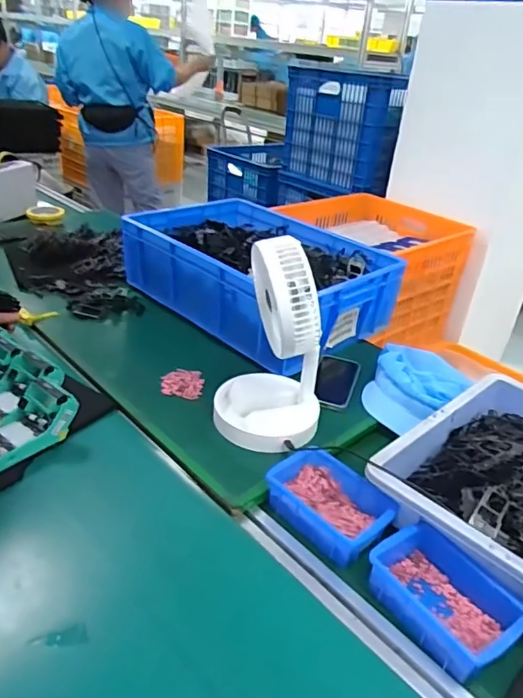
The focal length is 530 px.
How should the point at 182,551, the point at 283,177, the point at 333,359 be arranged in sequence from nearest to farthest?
1. the point at 182,551
2. the point at 333,359
3. the point at 283,177

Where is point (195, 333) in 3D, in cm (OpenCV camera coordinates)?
(-12.9, -3.1, 104.6)

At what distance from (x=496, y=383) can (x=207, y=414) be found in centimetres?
46.9

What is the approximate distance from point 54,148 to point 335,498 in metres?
1.937

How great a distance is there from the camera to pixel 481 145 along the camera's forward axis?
1.763 m

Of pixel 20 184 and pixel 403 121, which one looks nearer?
pixel 20 184

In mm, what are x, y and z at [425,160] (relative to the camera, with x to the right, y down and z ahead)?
(551, -635, 1793)

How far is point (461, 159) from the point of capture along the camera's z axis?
179.8cm

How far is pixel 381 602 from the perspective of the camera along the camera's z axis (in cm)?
57.9

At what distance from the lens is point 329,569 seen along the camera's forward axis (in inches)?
24.71

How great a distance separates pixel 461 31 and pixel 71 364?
1.454 meters

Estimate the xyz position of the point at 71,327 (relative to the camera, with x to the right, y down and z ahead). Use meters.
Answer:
(-0.358, -0.040, 1.003)

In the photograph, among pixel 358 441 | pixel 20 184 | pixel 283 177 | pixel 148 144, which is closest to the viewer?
pixel 358 441

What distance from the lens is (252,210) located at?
130.4cm

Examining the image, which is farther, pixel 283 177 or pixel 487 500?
pixel 283 177

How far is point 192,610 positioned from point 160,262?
635mm

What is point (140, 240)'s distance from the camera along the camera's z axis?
3.410 feet

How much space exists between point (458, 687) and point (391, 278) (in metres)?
0.680

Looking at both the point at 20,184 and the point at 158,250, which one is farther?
the point at 20,184

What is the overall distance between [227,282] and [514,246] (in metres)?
1.471

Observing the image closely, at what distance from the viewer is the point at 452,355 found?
71.92 inches

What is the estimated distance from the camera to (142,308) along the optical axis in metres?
1.080

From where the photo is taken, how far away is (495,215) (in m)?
1.904
